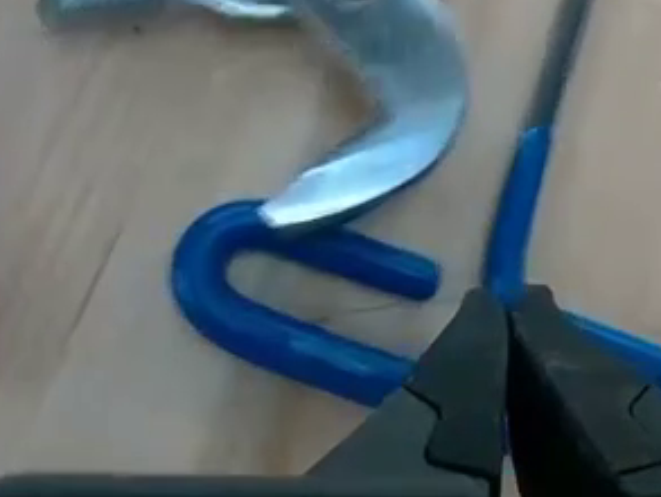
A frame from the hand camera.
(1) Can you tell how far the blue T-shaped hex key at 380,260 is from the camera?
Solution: 13.4 cm.
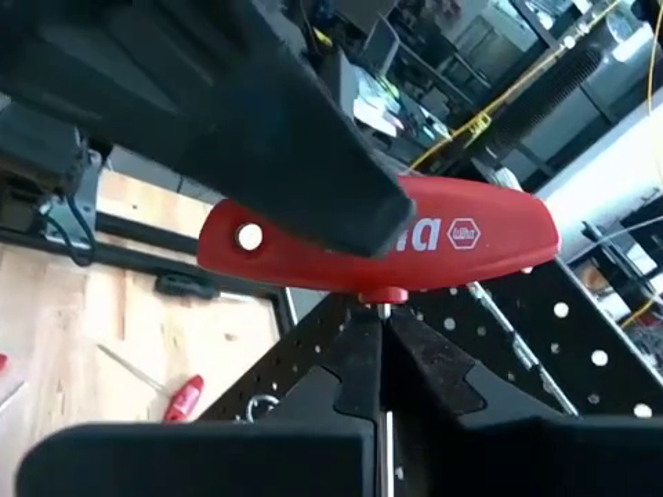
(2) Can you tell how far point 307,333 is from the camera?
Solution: 31.0 cm.
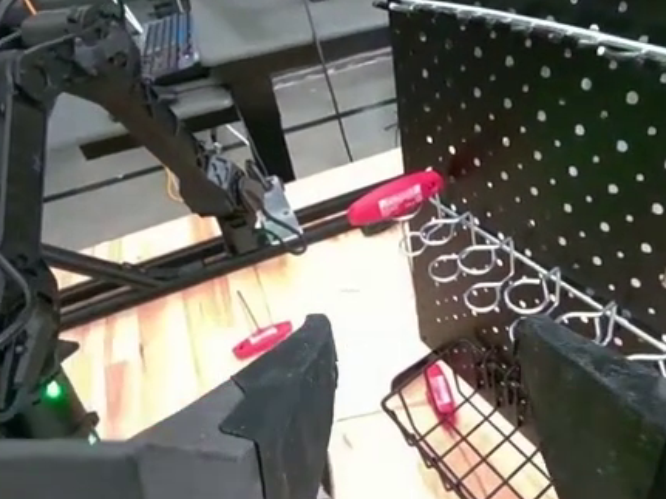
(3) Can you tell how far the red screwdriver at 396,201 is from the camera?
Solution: 36.6 cm.
